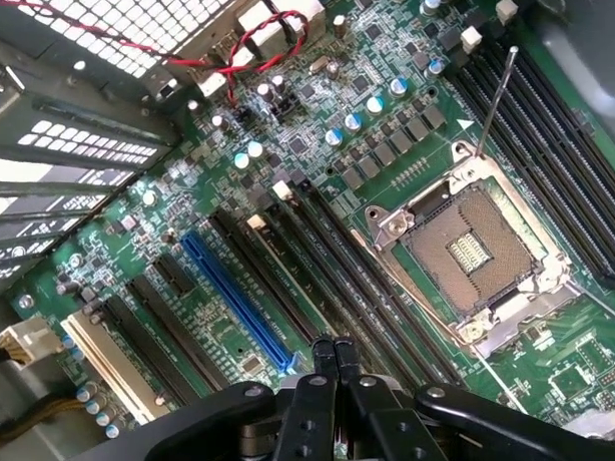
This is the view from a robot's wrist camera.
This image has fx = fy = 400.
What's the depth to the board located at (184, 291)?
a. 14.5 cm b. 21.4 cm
b
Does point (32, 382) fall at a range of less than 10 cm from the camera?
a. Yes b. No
b
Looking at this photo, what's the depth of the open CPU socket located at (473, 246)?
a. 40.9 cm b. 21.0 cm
b
